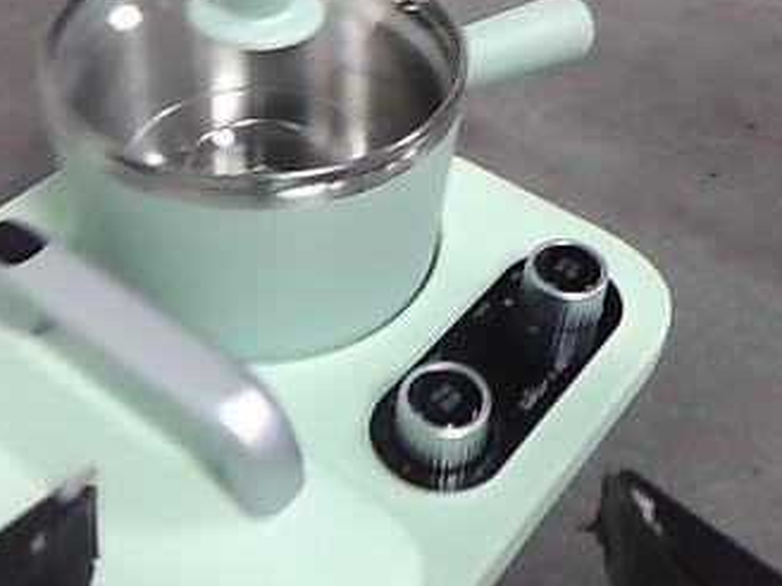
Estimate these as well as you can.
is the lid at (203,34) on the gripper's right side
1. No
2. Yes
1
